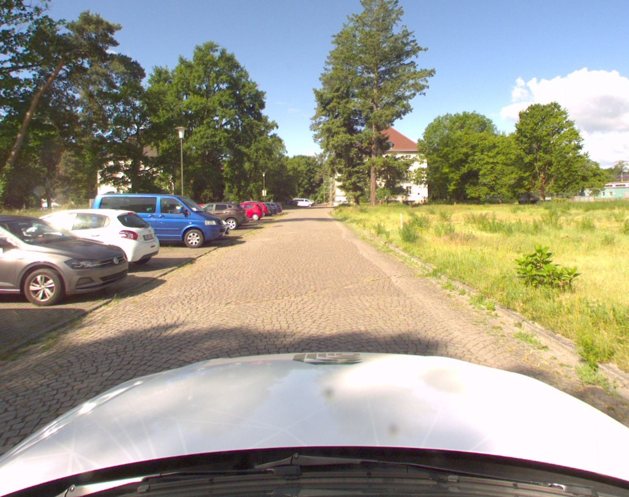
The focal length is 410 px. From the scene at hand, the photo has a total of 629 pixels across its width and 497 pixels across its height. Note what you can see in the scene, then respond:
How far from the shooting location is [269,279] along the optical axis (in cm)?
807

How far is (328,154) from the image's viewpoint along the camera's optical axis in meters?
59.7

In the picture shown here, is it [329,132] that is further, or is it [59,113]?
[329,132]

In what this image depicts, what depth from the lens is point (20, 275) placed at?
684 centimetres

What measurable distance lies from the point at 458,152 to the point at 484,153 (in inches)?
142

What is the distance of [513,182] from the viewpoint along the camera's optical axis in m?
45.1

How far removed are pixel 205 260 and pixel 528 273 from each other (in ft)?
28.2

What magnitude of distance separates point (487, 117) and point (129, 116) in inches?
2384

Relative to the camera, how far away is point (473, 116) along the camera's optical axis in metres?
74.3

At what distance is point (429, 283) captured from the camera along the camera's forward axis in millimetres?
7683

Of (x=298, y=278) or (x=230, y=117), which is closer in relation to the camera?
(x=298, y=278)

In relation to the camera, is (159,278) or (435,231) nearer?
(159,278)

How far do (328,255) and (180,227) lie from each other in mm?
6297

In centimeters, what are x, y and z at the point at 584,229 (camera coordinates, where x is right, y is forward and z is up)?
(949, 1427, 69)

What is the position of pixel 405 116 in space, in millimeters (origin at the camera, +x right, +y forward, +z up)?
(13277, 57745, 19035)

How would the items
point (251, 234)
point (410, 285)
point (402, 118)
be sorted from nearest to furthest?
point (410, 285) < point (251, 234) < point (402, 118)

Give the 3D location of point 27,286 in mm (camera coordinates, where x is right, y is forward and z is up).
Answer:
(-4634, 6847, -583)

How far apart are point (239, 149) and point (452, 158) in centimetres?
3186

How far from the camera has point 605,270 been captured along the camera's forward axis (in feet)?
24.9

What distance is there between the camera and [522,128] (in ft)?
140

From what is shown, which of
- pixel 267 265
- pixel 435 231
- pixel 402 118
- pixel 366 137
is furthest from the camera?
pixel 402 118

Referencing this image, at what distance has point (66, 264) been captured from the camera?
6.83 m

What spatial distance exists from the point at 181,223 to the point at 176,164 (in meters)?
41.9
